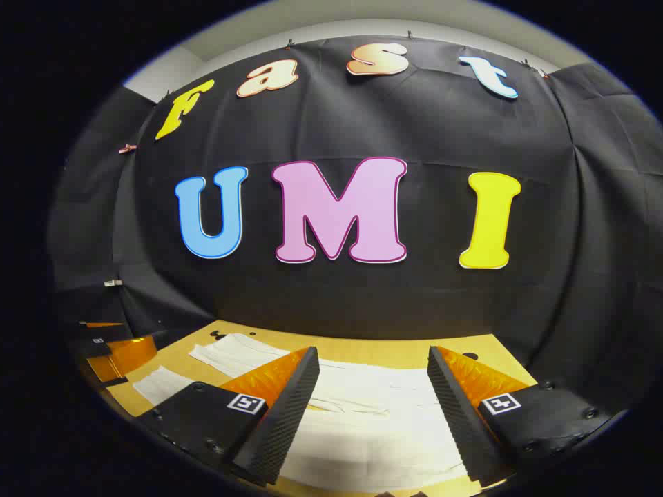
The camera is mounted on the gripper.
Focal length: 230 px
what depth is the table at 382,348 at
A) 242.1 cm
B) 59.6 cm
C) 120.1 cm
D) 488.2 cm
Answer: B) 59.6 cm
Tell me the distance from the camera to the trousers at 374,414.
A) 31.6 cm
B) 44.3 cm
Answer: A) 31.6 cm
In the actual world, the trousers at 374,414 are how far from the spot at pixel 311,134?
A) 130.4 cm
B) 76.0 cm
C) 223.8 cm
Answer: B) 76.0 cm
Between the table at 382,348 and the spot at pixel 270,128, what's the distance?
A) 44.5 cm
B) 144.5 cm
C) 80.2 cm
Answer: C) 80.2 cm
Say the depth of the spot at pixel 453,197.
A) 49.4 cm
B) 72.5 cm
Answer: A) 49.4 cm
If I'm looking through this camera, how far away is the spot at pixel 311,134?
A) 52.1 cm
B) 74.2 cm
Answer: A) 52.1 cm
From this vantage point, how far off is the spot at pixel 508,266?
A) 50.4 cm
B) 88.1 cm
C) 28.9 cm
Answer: A) 50.4 cm
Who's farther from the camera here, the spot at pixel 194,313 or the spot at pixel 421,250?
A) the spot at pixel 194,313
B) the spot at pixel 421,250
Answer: A) the spot at pixel 194,313
